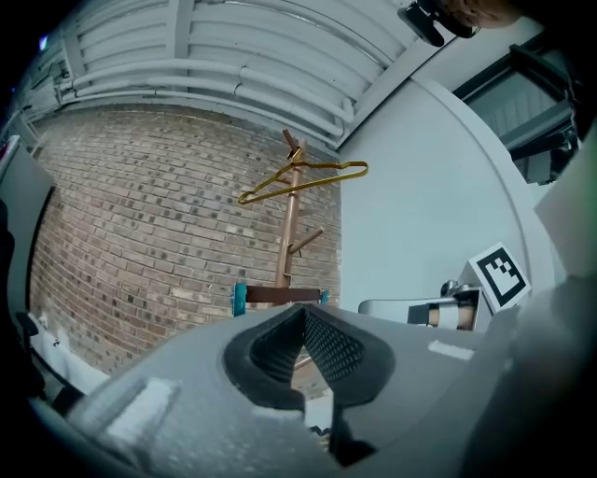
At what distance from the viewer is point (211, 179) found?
762 millimetres

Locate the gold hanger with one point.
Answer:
(303,177)

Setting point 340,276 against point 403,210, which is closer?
point 403,210

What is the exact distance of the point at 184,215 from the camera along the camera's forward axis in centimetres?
65.3

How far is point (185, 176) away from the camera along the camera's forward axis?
69.2 centimetres

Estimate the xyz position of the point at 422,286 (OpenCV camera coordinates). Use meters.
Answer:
(0.541, 0.218, 0.487)

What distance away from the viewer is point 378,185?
2.797 feet

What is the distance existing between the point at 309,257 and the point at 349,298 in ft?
1.28

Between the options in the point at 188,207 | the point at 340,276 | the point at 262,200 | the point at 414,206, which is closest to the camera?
the point at 414,206

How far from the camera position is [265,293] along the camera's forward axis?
0.797 ft

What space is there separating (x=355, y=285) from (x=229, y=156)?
123.5 cm

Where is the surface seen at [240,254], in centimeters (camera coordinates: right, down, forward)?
(-33.2, 9.7, 74.4)

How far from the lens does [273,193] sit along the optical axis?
1.188 ft

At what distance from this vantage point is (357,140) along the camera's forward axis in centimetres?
113.2

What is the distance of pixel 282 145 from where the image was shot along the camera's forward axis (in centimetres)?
108.1

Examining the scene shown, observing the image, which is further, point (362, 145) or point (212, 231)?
point (362, 145)

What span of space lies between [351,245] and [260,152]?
38.50 inches

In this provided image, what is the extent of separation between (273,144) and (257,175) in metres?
0.38
